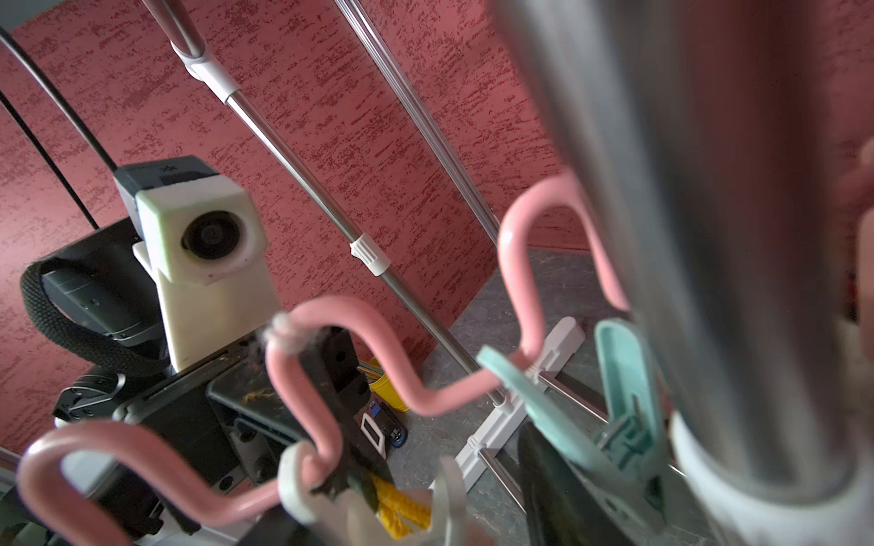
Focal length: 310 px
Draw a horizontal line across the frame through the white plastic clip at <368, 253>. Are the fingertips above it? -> no
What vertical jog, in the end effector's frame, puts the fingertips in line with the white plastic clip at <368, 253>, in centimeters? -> 6.8 cm down
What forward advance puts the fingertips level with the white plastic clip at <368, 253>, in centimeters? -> 28.5 cm
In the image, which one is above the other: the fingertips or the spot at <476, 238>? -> the spot at <476, 238>
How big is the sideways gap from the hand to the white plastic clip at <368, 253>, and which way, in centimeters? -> 8.1 cm left
